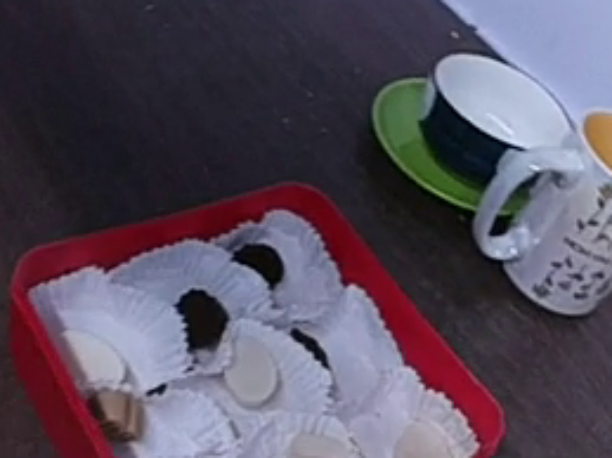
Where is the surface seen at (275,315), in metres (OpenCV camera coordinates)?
(-0.016, 0.045, 0.422)

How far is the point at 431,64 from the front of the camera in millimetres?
710

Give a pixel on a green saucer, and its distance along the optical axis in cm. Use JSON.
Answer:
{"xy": [409, 126], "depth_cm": 60.5}

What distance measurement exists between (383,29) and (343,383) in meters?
0.41

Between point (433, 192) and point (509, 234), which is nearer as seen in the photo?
point (509, 234)

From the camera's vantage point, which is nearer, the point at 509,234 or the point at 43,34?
the point at 509,234

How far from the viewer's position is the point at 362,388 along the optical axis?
0.42 metres

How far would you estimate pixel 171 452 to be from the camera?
1.151 feet

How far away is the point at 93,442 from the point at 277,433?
0.344 ft

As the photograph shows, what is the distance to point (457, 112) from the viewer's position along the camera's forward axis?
1.769 ft

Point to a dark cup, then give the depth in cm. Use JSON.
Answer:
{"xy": [483, 114], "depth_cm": 55.2}

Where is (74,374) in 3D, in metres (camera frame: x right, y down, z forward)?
(-0.109, 0.070, 0.366)

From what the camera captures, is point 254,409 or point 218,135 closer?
point 254,409

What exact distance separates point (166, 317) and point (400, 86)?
0.32 meters

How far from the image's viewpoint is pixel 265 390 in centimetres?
39.7

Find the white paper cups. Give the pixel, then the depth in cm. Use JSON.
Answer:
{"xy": [140, 326], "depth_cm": 39.2}

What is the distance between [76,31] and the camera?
573 mm

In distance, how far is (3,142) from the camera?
0.47 metres

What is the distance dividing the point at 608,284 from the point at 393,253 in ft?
0.48

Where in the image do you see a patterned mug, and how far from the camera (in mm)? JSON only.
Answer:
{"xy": [589, 211], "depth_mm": 468}

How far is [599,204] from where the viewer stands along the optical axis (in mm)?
462
